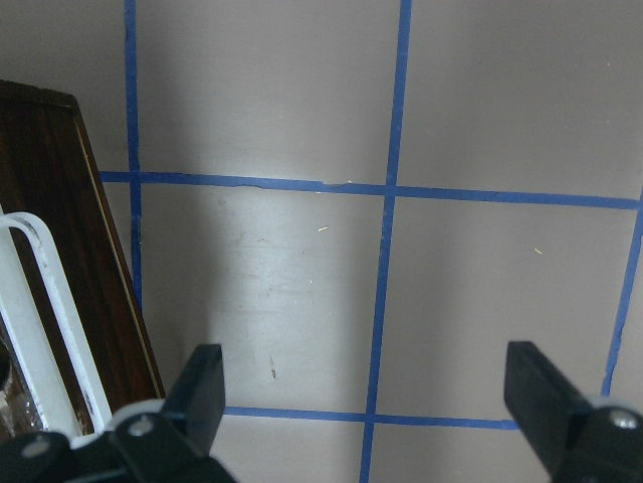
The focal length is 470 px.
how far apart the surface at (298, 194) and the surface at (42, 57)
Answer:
25.5 centimeters
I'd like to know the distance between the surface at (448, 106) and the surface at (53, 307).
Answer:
34.5 centimeters
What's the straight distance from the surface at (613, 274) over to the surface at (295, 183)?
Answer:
31.6 centimeters
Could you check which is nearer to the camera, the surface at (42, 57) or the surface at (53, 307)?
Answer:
the surface at (53, 307)
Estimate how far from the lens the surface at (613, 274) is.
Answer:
45.0 centimeters
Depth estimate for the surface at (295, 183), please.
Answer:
43.4 centimeters
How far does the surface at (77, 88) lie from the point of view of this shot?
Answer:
41.7 centimeters
